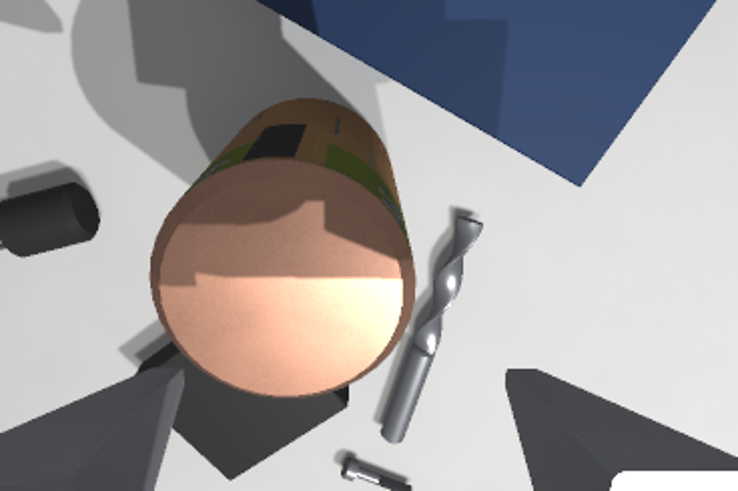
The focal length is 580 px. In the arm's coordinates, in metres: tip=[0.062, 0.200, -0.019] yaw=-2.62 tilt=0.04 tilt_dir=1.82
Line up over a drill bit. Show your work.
Drill bit: pixel (428, 333)
Going straight down, the gripper lands at: (346, 312)
Offset right in the picture ≈ 0.039 m
Offset up in the picture ≈ -0.069 m
Picture right, in the arm's axes = (cos(yaw), sin(yaw)) = (cos(-2.62), sin(-2.62)) = (-0.867, -0.498)
Picture up, in the arm's axes = (-sin(yaw), cos(yaw)) = (0.498, -0.867)
Move = offset right · picture right + offset up · picture up = 0.039 · (-0.867, -0.498) + (-0.069) · (0.498, -0.867) = (-0.068, 0.040) m
Target = tip + move = (0.062, 0.200) + (-0.068, 0.040) = (-0.006, 0.240) m
Distance to move = √((-0.068)² + 0.040²) = 0.079 m
Lined up before the move (within 0.02 m)? 0.079 ≥ 0.02, so no
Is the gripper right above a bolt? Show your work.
Bolt: pixel (372, 477)
Going straight down, the gripper lands at: (346, 312)
Offset right in the picture ≈ 0.013 m
Offset up in the picture ≈ -0.160 m
Picture right, in the arm's axes = (cos(yaw), sin(yaw)) = (cos(-2.62), sin(-2.62)) = (-0.867, -0.498)
Picture up, in the arm's axes = (-sin(yaw), cos(yaw)) = (0.498, -0.867)
Move = offset right · picture right + offset up · picture up = 0.013 · (-0.867, -0.498) + (-0.160) · (0.498, -0.867) = (-0.091, 0.132) m
Target = tip + move = (0.062, 0.200) + (-0.091, 0.132) = (-0.029, 0.332) m
Distance to move = √((-0.091)² + 0.132²) = 0.160 m
Lined up (within 0.02 m)? 0.160 ≥ 0.02, so no
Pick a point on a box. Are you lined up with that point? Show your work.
Box: pixel (239, 415)
Going straight down, the gripper lands at: (346, 312)
Offset right in the picture ≈ -0.053 m
Offset up in the picture ≈ -0.109 m
Picture right, in the arm's axes = (cos(yaw), sin(yaw)) = (cos(-2.62), sin(-2.62)) = (-0.867, -0.498)
Picture up, in the arm's axes = (-sin(yaw), cos(yaw)) = (0.498, -0.867)
Move = offset right · picture right + offset up · picture up = -0.053 · (-0.867, -0.498) + (-0.109) · (0.498, -0.867) = (-0.008, 0.121) m
Target = tip + move = (0.062, 0.200) + (-0.008, 0.121) = (0.054, 0.321) m
Distance to move = √((-0.008)² + 0.121²) = 0.121 m
Lined up (within 0.02 m)? 0.121 ≥ 0.02, so no
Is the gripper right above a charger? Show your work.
Charger: pixel (43, 221)
Going straight down, the gripper lands at: (346, 312)
Offset right in the picture ≈ -0.128 m
Offset up in the picture ≈ -0.007 m (measured parallel to the ground, though from here the point appears above the landing spot)
Picture right, in the arm's axes = (cos(yaw), sin(yaw)) = (cos(-2.62), sin(-2.62)) = (-0.867, -0.498)
Picture up, in the arm's axes = (-sin(yaw), cos(yaw)) = (0.498, -0.867)
Move = offset right · picture right + offset up · picture up = -0.128 · (-0.867, -0.498) + (-0.007) · (0.498, -0.867) = (0.107, 0.070) m
Target = tip + move = (0.062, 0.200) + (0.107, 0.070) = (0.169, 0.270) m
Distance to move = √(0.107² + 0.070²) = 0.128 m
Lined up (within 0.02 m)? 0.128 ≥ 0.02, so no
